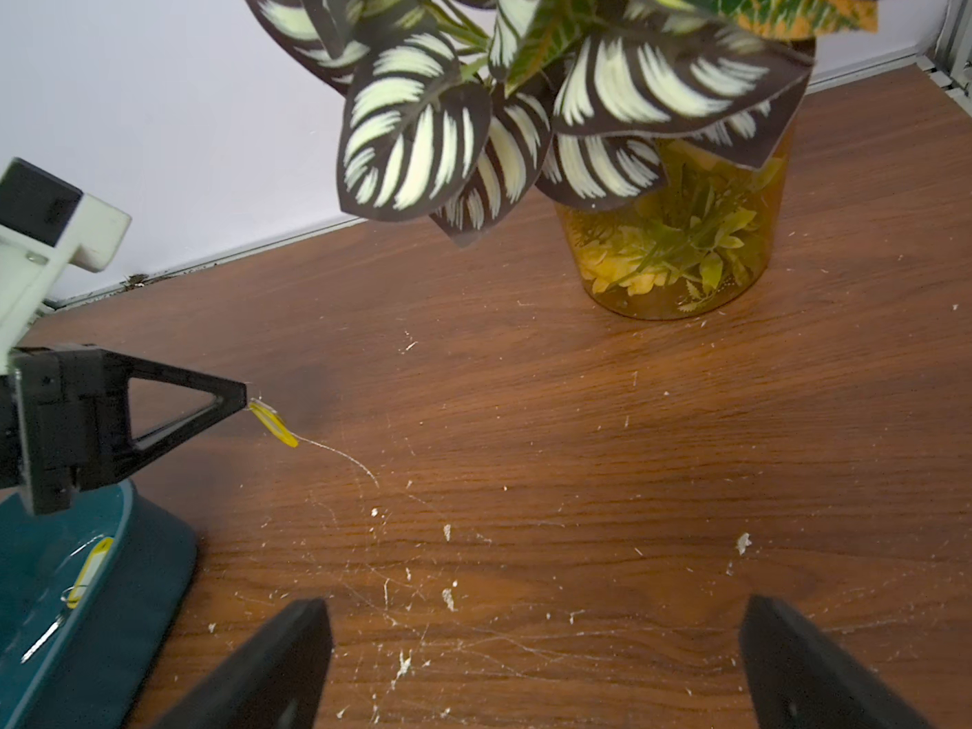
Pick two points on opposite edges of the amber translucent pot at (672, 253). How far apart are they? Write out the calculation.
Actual span ≈ 13.0 cm
Opposite edges: (565, 234), (775, 224)
Apparent span = √((775 − 565)² + (234 − 224)²) = 210 px
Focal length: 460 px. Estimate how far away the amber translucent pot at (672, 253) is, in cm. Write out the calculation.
Distance from the camera = focal length × actual span ÷ apparent span = 460 × 13.0 ÷ 210 = 28.5 cm
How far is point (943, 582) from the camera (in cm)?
19.7
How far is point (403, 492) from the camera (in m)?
0.317
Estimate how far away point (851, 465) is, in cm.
23.5
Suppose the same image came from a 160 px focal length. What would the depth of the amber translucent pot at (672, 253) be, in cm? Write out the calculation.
Distance from the camera = focal length × actual span ÷ apparent span = 160 × 13.0 ÷ 210 = 9.9 cm
